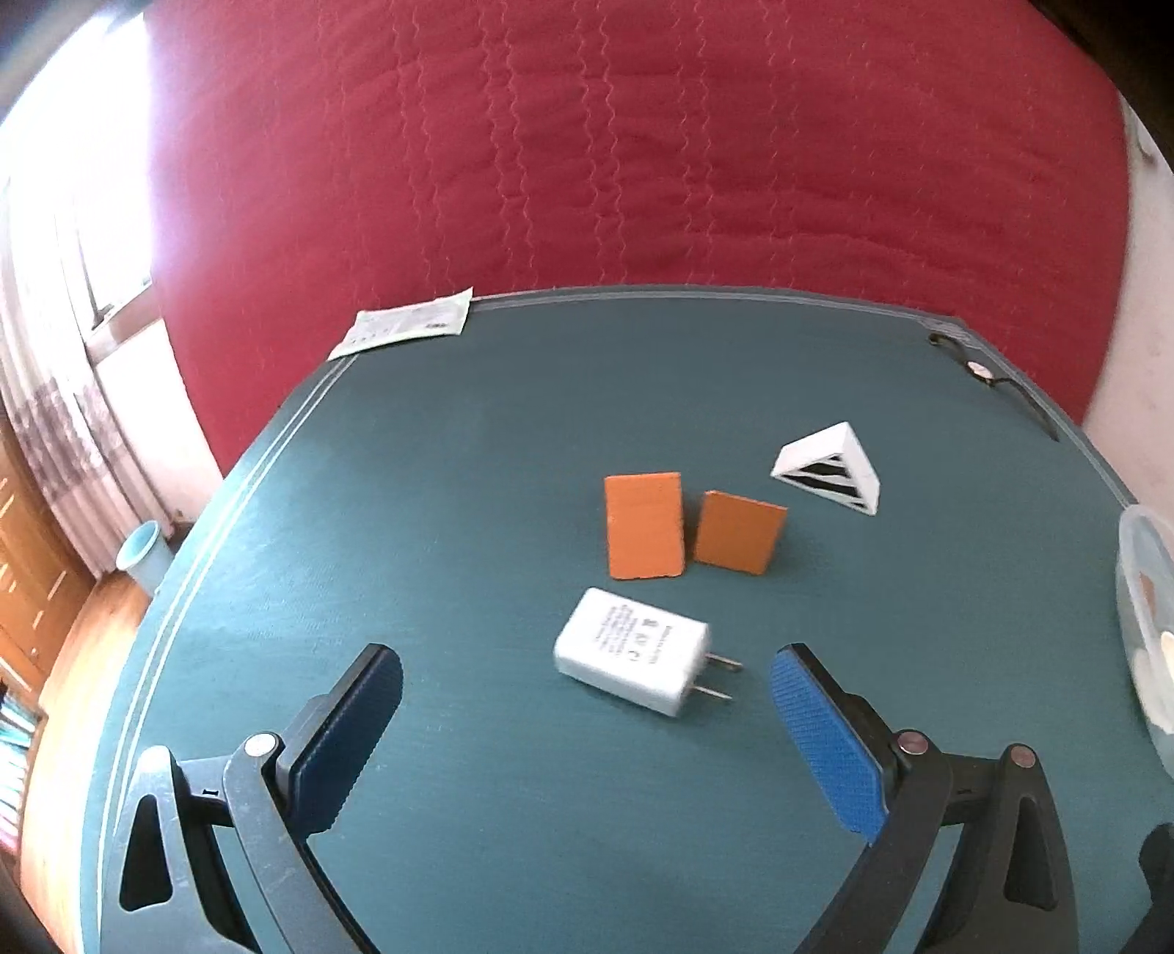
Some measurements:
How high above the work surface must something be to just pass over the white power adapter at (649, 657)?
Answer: 22 millimeters
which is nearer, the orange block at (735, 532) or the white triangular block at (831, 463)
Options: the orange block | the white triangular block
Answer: the orange block
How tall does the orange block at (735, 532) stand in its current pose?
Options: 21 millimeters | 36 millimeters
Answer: 36 millimeters
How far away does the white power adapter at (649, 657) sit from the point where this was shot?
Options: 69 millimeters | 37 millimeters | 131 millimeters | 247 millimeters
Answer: 131 millimeters
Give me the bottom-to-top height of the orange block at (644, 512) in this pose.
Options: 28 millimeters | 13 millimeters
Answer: 28 millimeters
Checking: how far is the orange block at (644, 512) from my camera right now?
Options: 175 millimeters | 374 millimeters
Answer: 175 millimeters
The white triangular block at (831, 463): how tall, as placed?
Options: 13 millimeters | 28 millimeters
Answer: 28 millimeters
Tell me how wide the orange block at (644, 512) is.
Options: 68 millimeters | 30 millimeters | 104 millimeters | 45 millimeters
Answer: 30 millimeters
